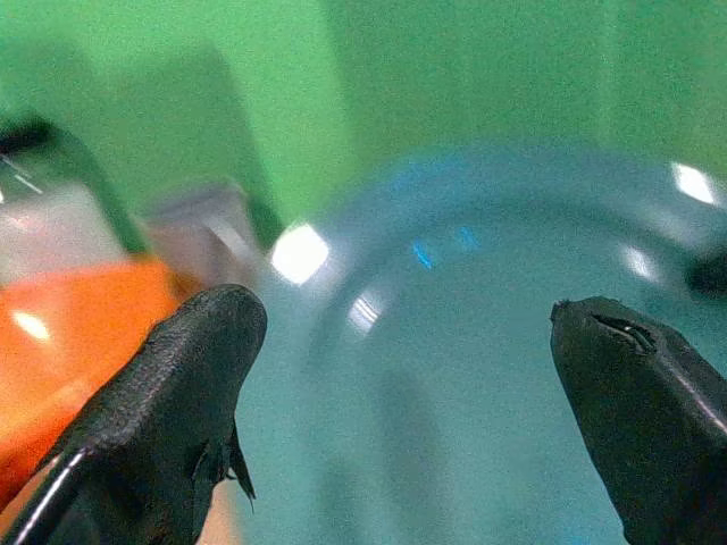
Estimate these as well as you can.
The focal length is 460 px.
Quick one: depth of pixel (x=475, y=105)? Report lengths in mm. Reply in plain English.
310mm or so.
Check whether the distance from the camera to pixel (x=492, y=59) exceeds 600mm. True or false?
false
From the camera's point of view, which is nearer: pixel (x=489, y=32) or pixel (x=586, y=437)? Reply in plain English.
Closer: pixel (x=586, y=437)
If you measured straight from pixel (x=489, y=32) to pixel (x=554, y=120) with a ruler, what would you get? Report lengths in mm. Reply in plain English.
Just about 71mm.
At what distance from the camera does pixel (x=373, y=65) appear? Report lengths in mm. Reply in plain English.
I'd estimate 319mm.
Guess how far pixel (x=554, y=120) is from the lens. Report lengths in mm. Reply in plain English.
Close to 301mm.
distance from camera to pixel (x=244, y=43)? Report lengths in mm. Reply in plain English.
The camera is 338mm from pixel (x=244, y=43).
